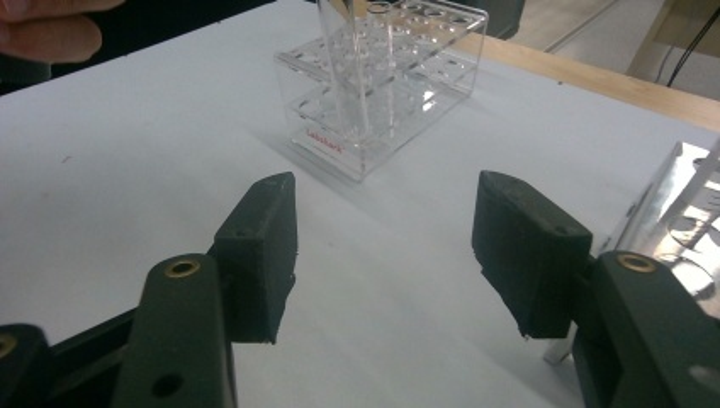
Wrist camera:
depth of point (411, 308)
In millimetres, please. No need to be exact.
=> about 201 mm
Which is nearer to the camera, would you say: point (444, 334) or point (542, 22)?
=> point (444, 334)
distance camera point (479, 131)
In millimetres, please. No need to be exact.
=> about 307 mm
From where this photo was taken, how far away is point (391, 230)? In millimetres, please. No need to be exact.
=> about 239 mm
